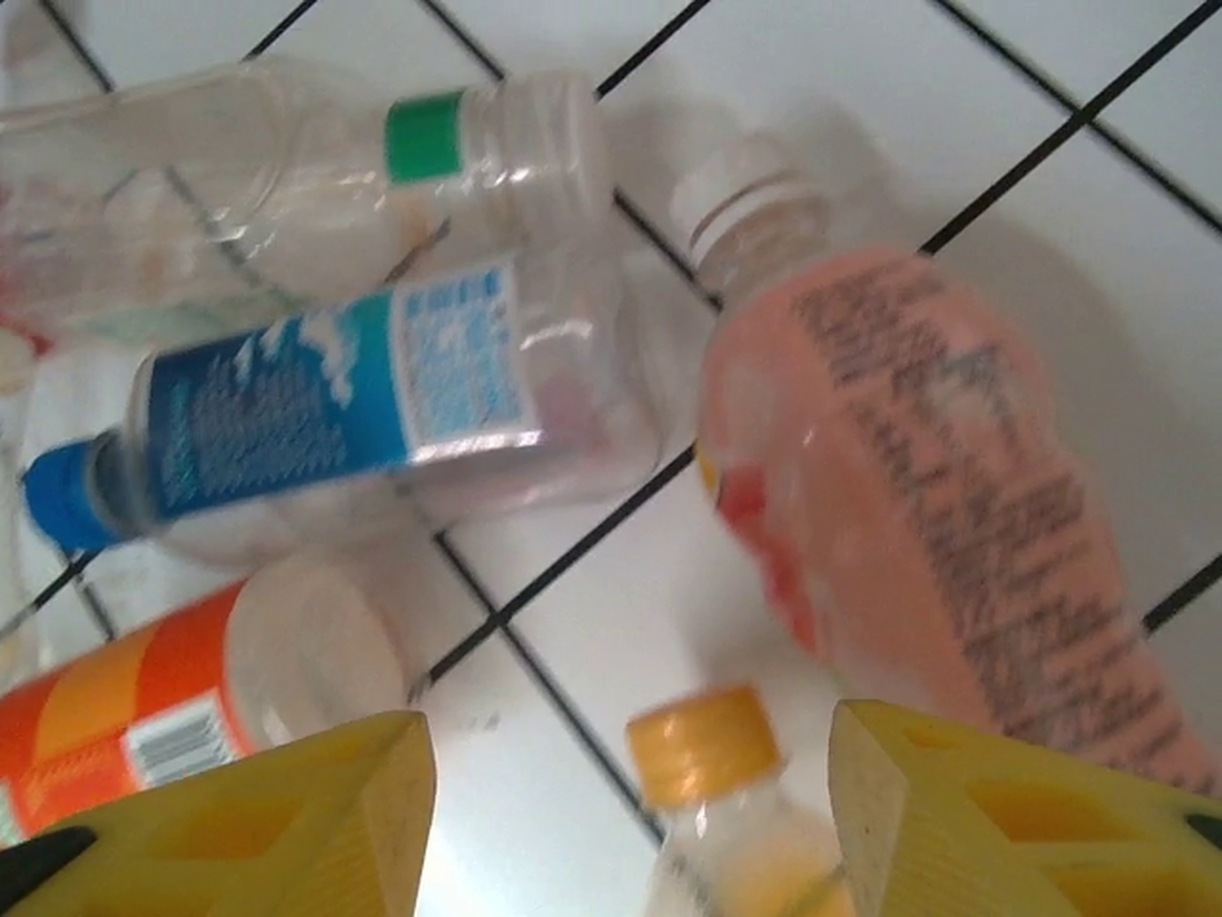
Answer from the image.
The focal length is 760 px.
the cap at x=701, y=746 real width (cm): 1.9
the bottle at x=884, y=459 observed depth (cm): 12.6
the cap at x=701, y=746 depth (cm): 14.8
the cap at x=701, y=746 longest dimension (cm): 2.8
